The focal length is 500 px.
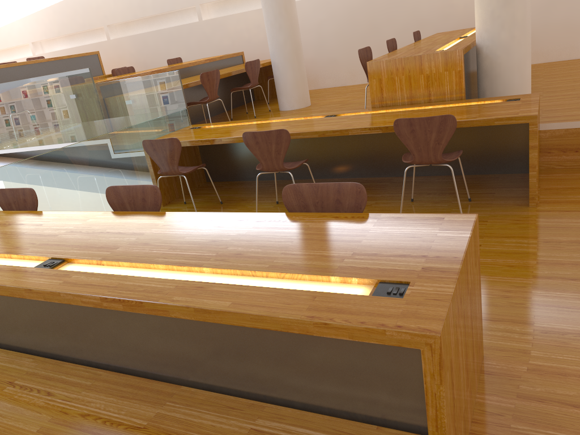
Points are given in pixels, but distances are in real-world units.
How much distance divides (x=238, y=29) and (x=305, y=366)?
315 inches

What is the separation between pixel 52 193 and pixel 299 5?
5492 millimetres

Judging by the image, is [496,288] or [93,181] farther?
[93,181]

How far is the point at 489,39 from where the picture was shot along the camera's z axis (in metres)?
4.10

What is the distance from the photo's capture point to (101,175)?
4.24 m

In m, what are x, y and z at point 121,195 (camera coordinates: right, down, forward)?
(-0.92, -0.12, 2.73)

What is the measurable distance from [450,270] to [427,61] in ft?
9.60

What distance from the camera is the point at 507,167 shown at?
394cm

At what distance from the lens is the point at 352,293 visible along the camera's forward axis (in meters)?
1.46

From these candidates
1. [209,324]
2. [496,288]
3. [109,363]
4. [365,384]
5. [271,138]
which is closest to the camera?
[365,384]

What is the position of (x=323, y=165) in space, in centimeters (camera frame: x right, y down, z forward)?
(31, -48, 462)

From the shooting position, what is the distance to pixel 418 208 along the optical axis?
3.58 m

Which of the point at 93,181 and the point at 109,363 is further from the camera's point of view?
the point at 93,181

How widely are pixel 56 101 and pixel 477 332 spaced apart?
5.36 metres

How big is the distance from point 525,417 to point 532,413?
3cm

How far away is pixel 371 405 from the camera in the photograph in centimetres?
135

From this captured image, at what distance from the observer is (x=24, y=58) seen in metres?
10.9

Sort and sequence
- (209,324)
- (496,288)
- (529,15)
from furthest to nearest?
1. (529,15)
2. (496,288)
3. (209,324)

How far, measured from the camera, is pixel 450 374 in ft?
4.26

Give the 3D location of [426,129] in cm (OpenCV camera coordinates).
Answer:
(85, -55, 312)

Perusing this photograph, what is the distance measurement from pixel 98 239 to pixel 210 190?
2758mm

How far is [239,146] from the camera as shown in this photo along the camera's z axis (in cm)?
493

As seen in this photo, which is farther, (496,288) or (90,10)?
(90,10)
